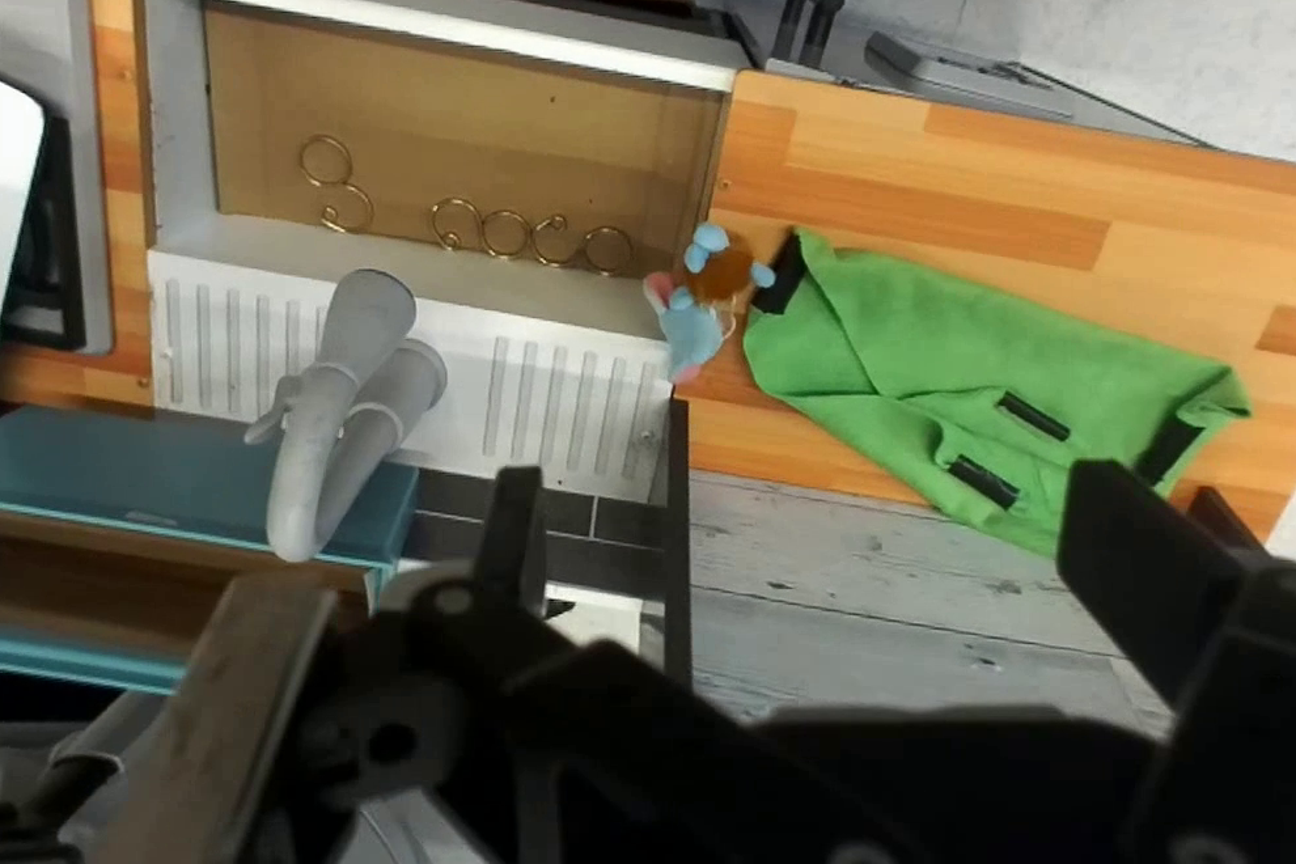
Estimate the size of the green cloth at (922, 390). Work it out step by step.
Physical size ~ 27.4 cm
Edges: (744, 332), (1180, 474)
Size in pixels = sqrt((1180 - 744)**2 + (474 - 332)**2) = 459 px
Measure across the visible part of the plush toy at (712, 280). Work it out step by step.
Physical size ~ 6.7 cm
Edges: (664, 334), (744, 246)
Size in pixels = sqrt((744 - 664)**2 + (334 - 246)**2) = 119 px
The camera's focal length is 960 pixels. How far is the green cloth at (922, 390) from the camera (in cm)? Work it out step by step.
Depth = focal length * physical size / size in pixels = 960 * 27.4 / 459 = 57.3 cm
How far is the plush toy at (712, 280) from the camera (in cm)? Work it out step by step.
Depth = focal length * physical size / size in pixels = 960 * 6.7 / 119 = 54.1 cm
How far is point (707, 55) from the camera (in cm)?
52.9
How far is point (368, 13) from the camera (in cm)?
50.6
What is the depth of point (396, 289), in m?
0.411
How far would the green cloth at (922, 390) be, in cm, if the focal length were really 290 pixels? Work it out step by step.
Depth = focal length * physical size / size in pixels = 290 * 27.4 / 459 = 17.3 cm
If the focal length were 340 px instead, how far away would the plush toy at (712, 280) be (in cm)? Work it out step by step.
Depth = focal length * physical size / size in pixels = 340 * 6.7 / 119 = 19.1 cm
